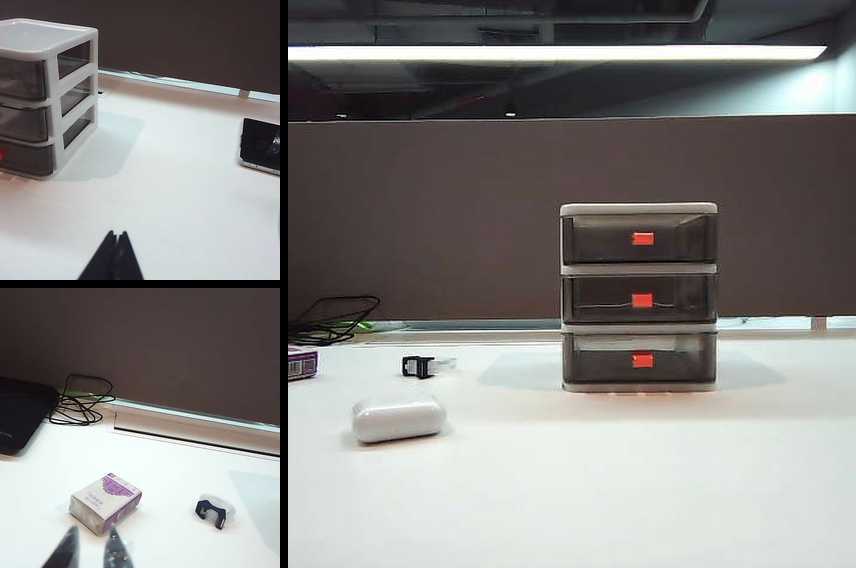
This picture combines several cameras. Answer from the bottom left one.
How far forward along the gripper's pointing direction does the purple box at (105, 502) sit relative to the gripper's fingertips?
~0.187 metres.

